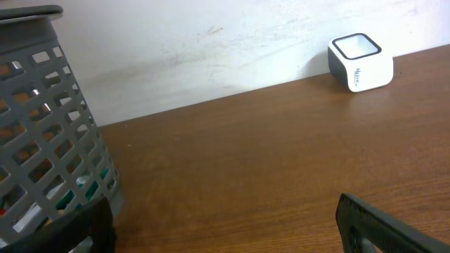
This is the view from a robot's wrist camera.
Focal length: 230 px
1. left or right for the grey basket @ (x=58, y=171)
left
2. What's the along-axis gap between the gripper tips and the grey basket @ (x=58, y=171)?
12.6 centimetres
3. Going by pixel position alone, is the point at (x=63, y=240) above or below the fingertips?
below
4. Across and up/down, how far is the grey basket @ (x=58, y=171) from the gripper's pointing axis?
left by 18.0 centimetres, then down by 7.8 centimetres
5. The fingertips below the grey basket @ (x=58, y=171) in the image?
yes
